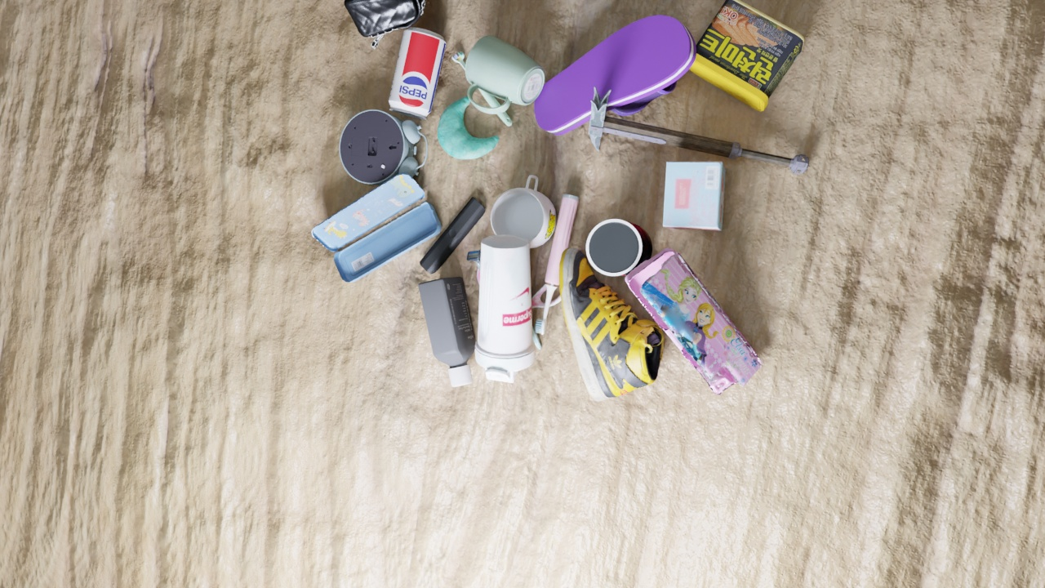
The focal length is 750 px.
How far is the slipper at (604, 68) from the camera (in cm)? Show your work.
Edge pixels: (541, 129), (684, 25)
Physical size across the line of sight ≈ 26.2 cm
Size in pixels = √((684 - 541)² + (129 - 25)²) = 177 px
Depth = focal length × physical size / size in pixels = 750 × 26.2 / 177 = 111.0 cm
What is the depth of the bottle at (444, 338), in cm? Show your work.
Edge pixels: (440, 278), (463, 386)
Physical size across the line of sight ≈ 17.8 cm
Size in pixels = √((463 - 440)² + (386 - 278)²) = 110 px
Depth = focal length × physical size / size in pixels = 750 × 17.8 / 110 = 121.4 cm
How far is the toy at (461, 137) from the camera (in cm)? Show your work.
Edge pixels: (447, 107), (484, 155)
Physical size across the line of sight ≈ 10.0 cm
Size in pixels = √((484 - 447)² + (155 - 107)²) = 61 px
Depth = focal length × physical size / size in pixels = 750 × 10.0 / 61 = 123.0 cm
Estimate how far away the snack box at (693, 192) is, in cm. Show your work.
Edge pixels: (693, 161), (693, 229)
Physical size across the line of sight ≈ 9.7 cm
Size in pixels = 229 - 161 = 68 px
Depth = focal length × physical size / size in pixels = 750 × 9.7 / 68 = 107.0 cm
